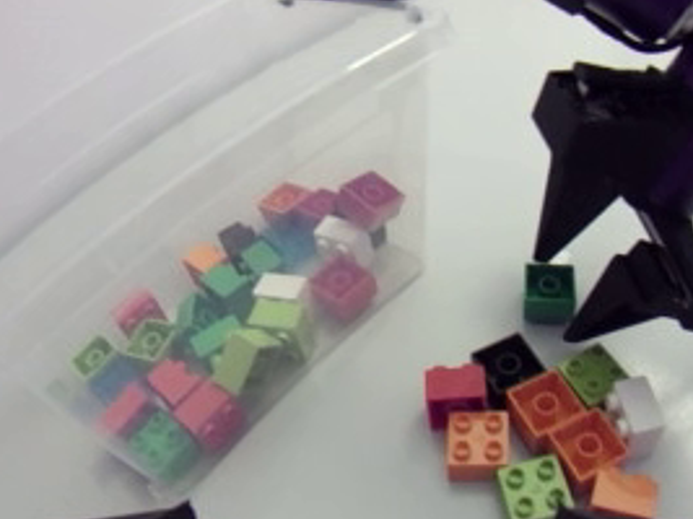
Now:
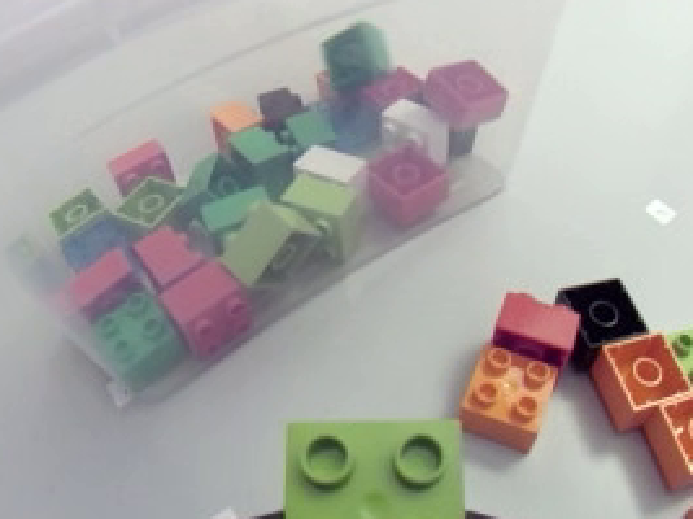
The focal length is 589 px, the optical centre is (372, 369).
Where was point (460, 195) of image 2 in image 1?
[388, 284]
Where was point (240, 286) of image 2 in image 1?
[230, 396]
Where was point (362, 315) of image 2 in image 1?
[328, 397]
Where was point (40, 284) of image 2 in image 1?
[90, 421]
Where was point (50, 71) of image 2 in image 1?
[79, 294]
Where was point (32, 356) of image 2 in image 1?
[80, 472]
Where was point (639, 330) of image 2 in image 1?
[538, 371]
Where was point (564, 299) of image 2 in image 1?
[475, 360]
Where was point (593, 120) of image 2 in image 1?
[496, 188]
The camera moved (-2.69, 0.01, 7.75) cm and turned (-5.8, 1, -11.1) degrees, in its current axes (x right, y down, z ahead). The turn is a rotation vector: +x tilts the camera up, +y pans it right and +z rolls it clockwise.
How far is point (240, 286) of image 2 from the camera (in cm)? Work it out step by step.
Match in image 1: (230, 396)
Lens distortion: small
Corrected for the turn = (230, 396) rotated by (5.8, -1, 11.1) degrees = (222, 308)
Parallax in y = 308 − 286 = 22 px
Pixels from centre = 308 − 369 = -61 px
Depth = (focal length × move down − pixels from centre × move ahead) ÷ parallax = (589 × 0.01 − (-61) × 7.75) ÷ 22 = (5.89 − (-472.75)) ÷ 22 = 478.64 ÷ 22 = 21.8 cm
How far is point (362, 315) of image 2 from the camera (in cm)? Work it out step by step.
Match in image 1: (328, 397)
Lens distortion: small
Corrected for the turn = (328, 397) rotated by (5.8, -1, 11.1) degrees = (319, 328)
Parallax in x = 319 − 362 = -43 px
Pixels from centre = 319 − 372 = -53 px
Depth = (focal length × move right − pixels from centre × move ahead) ÷ parallax = (589 × (-2.69) − (-53) × 7.75) ÷ (-43) = (-1584.41 − (-410.75)) ÷ (-43) = -1173.66 ÷ (-43) = 27.3 cm
